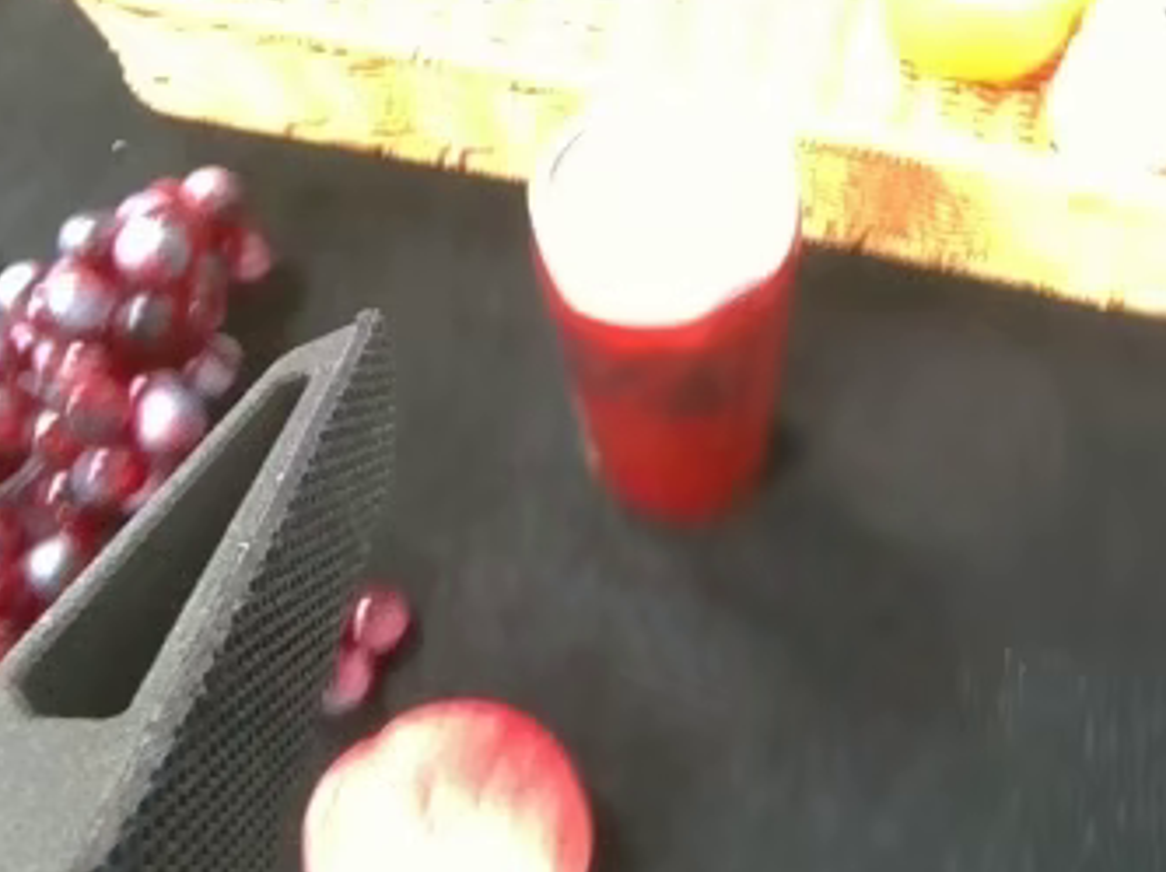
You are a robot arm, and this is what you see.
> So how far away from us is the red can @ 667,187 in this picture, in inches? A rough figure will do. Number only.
9
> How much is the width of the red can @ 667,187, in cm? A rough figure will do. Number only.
5
